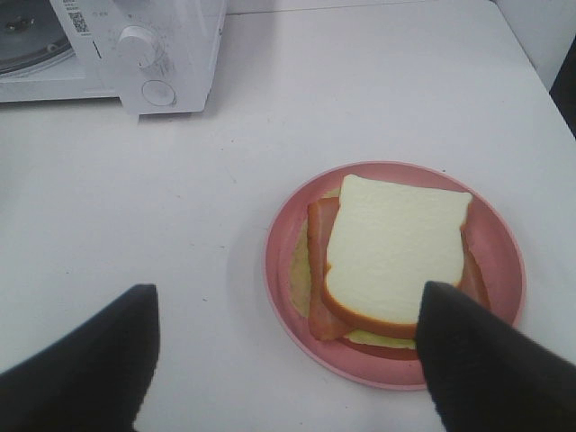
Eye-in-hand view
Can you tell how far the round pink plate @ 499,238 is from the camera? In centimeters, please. The round pink plate @ 499,238 sits 38.4 cm from the camera.
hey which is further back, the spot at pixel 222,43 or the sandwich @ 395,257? Between the spot at pixel 222,43 and the sandwich @ 395,257, the one lying at greater depth is the spot at pixel 222,43.
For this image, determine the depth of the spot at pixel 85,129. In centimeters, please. The depth of the spot at pixel 85,129 is 54.6 cm.
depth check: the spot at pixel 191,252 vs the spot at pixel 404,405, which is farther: Of the spot at pixel 191,252 and the spot at pixel 404,405, the more remote from the camera is the spot at pixel 191,252.
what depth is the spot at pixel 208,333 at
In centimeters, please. The distance from the camera to the spot at pixel 208,333 is 37.1 cm.
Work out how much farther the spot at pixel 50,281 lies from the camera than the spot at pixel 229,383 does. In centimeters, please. Along the optical axis, the spot at pixel 50,281 lies beyond the spot at pixel 229,383 by 7.1 cm.
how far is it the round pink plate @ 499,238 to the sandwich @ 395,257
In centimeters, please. The direct distance between the round pink plate @ 499,238 and the sandwich @ 395,257 works out to 10.6 cm.
